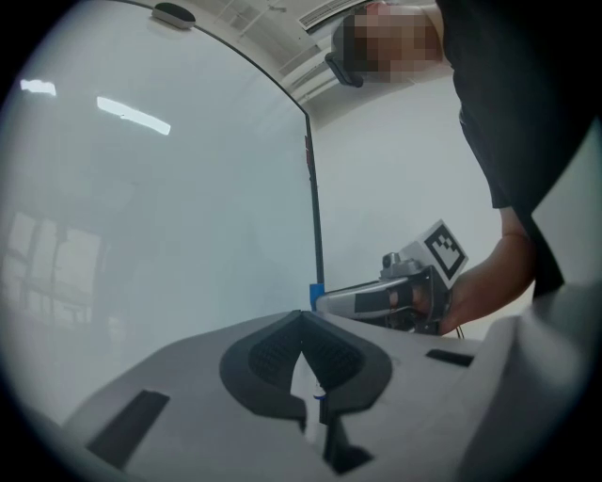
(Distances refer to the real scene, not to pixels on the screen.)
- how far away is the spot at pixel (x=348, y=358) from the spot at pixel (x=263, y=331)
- 1.9 in
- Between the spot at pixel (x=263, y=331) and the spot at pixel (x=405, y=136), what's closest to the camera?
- the spot at pixel (x=263, y=331)
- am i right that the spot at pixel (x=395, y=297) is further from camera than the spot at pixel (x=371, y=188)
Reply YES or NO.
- NO
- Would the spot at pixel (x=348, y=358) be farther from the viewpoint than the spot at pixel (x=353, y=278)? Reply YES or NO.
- NO
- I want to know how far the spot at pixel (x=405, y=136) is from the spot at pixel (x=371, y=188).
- 21.4 in
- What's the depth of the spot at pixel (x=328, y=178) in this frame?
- 39.7 in
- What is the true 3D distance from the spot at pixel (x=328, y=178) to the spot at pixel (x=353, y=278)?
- 28.9 in
